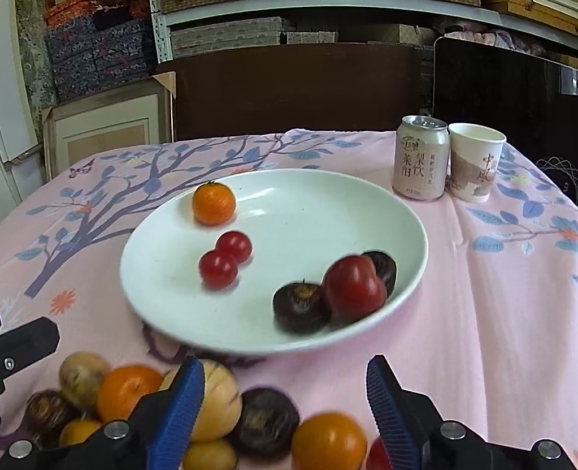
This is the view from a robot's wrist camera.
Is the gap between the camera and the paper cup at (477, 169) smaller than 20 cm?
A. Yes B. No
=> B. No
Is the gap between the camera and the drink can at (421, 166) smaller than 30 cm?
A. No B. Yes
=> A. No
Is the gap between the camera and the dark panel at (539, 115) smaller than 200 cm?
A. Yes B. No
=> A. Yes
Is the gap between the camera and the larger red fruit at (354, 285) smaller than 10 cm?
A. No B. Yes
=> A. No
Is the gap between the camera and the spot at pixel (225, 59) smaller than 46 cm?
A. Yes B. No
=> B. No
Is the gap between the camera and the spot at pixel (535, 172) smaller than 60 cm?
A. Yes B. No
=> A. Yes
